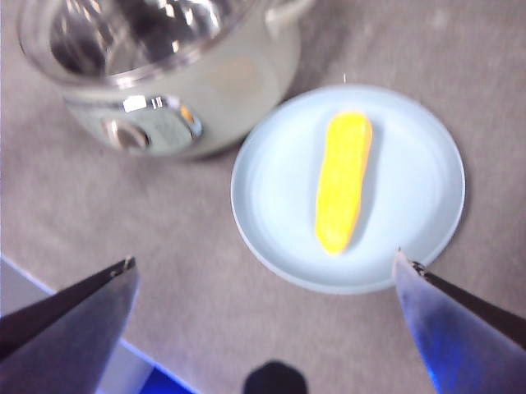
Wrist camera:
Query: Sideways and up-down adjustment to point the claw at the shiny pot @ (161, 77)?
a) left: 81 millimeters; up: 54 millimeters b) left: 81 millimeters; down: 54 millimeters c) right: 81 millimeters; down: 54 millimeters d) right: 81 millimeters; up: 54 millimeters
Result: a)
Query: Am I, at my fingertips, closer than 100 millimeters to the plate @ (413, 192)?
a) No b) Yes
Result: a)
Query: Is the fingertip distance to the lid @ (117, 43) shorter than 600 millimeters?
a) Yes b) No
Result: a)
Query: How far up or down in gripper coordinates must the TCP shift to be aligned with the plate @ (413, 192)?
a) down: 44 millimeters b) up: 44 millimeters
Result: a)
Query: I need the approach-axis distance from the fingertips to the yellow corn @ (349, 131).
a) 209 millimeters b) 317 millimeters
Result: a)
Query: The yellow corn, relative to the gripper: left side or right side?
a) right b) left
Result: a)
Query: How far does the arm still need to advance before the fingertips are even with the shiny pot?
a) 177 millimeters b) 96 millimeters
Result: a)
